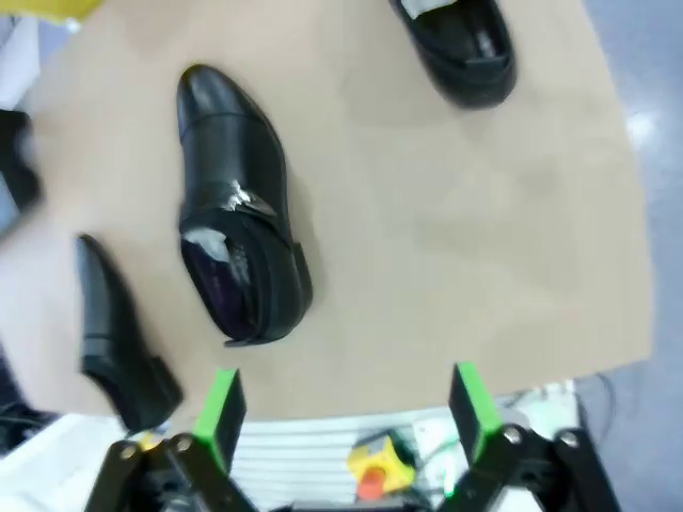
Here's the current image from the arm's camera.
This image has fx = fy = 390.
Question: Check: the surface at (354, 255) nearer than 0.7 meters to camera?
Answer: Yes.

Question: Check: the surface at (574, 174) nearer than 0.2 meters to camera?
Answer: No.

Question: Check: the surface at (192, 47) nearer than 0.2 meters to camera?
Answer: No.

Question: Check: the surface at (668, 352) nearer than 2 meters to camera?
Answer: Yes.

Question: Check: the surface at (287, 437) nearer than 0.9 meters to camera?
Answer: Yes.

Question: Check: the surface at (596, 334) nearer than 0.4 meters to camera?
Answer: Yes.

